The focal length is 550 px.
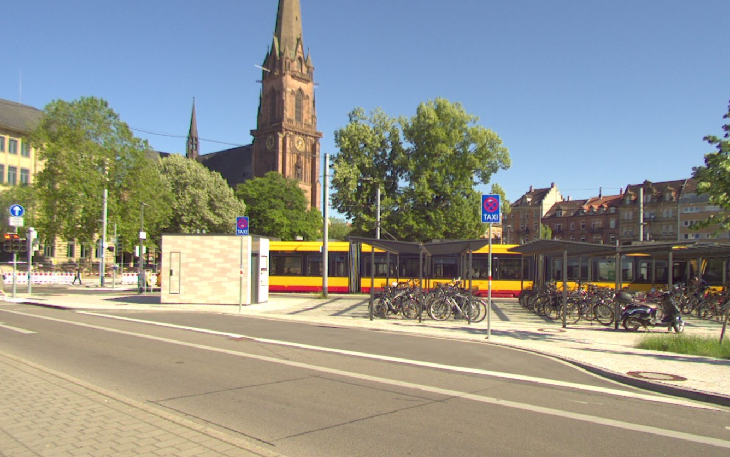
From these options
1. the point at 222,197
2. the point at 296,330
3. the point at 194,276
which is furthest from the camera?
the point at 222,197

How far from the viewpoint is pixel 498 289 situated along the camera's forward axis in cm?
3185

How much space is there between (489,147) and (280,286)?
3427 cm

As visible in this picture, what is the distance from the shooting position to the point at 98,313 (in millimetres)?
19517

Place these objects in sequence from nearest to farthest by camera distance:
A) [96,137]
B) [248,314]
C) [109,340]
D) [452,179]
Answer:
[109,340] < [248,314] < [452,179] < [96,137]

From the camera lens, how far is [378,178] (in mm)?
62469

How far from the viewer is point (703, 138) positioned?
11.7 m

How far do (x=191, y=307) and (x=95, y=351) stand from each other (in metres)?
12.1

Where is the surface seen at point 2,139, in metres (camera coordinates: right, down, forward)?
(-48.33, -11.45, 75.14)

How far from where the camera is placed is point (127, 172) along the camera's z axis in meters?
63.6

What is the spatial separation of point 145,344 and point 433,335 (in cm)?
636

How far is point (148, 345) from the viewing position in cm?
1109

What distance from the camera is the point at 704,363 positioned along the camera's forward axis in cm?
918

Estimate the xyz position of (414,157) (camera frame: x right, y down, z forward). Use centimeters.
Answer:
(560, -759, 6075)

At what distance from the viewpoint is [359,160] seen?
212 ft

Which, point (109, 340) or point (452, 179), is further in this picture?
point (452, 179)

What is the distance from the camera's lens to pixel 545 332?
1489 cm

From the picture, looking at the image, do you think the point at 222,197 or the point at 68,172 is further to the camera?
the point at 222,197

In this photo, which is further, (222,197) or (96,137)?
(222,197)

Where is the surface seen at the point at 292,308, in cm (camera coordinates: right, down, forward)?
(-302, 328, 2287)

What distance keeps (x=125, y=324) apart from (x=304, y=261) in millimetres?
18083

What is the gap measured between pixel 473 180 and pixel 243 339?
51622 millimetres

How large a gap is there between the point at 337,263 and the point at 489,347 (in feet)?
75.3
